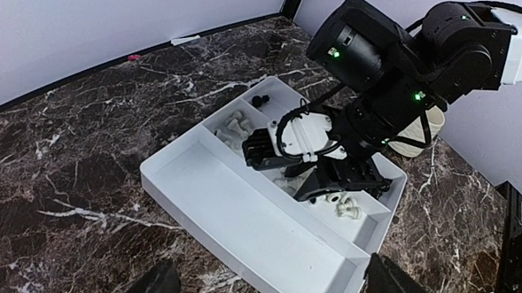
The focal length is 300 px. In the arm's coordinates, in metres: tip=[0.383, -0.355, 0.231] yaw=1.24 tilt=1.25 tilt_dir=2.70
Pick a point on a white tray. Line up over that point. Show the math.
White tray: at (304, 256)
Where the gripper would land: below the picture
Offset right in the picture ≈ 0.110 m
Offset up in the picture ≈ 0.094 m
Picture right, in the arm's axes = (cos(yaw), sin(yaw)) = (cos(1.24), sin(1.24)) = (0.325, 0.946)
Picture up, in the arm's axes = (-sin(yaw), cos(yaw)) = (-0.946, 0.325)
Move = offset right × picture right + offset up × picture up = 0.110 × (0.325, 0.946) + 0.094 × (-0.946, 0.325) = (-0.053, 0.135) m
Target = tip + move = (0.383, -0.355) + (-0.053, 0.135) = (0.330, -0.220) m
Distance to move = √((-0.053)² + 0.135²) = 0.145 m
Lined up already (within 0.02 m)? 0.145 ≥ 0.02, so no
